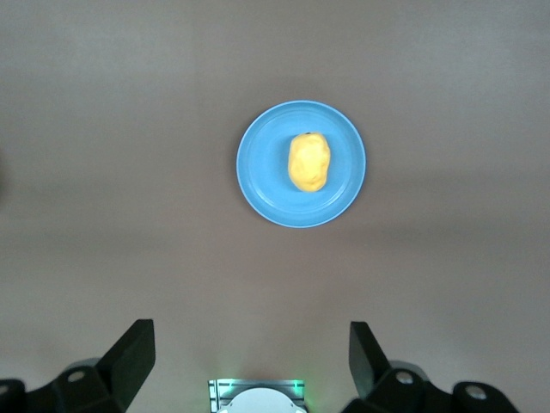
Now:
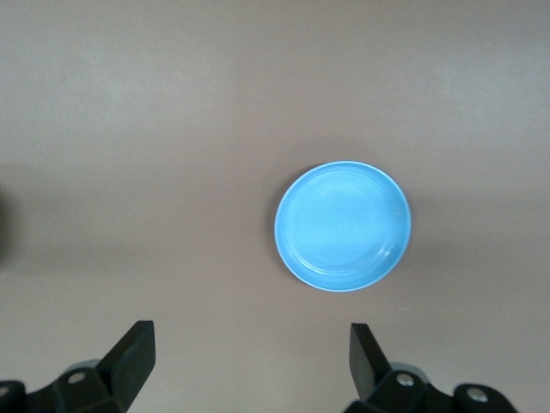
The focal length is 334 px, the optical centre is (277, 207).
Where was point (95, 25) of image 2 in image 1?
out of view
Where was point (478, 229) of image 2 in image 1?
[434, 167]
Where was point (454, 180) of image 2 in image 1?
[410, 118]
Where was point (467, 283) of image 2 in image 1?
[425, 220]
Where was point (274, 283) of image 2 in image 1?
[241, 221]
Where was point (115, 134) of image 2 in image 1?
[83, 80]
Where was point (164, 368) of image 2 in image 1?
[146, 302]
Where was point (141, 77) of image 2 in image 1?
[103, 22]
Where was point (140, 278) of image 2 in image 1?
[117, 218]
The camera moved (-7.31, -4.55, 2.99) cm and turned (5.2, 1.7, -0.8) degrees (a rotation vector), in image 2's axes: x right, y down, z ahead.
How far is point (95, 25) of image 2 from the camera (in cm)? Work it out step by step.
In image 1: out of view, so can't triangulate
Depth ~ 44.3 cm
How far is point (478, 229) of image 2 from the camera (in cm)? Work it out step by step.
In image 1: (434, 167)
Lens distortion: small
With the camera's turn undone = (434, 167) rotated by (-5.2, -1.7, 0.8) degrees = (421, 200)
Disparity in x = 421 - 478 = -57 px
Pixels from centre = 421 - 277 = 144 px
Depth = (focal length * move right - pixels from centre * move ahead) / disparity = (334 * (-7.31) - 144 * 2.99) / (-57) = (-2441.54 - 430.56) / (-57) = -2872.1 / (-57) = 50.4 cm
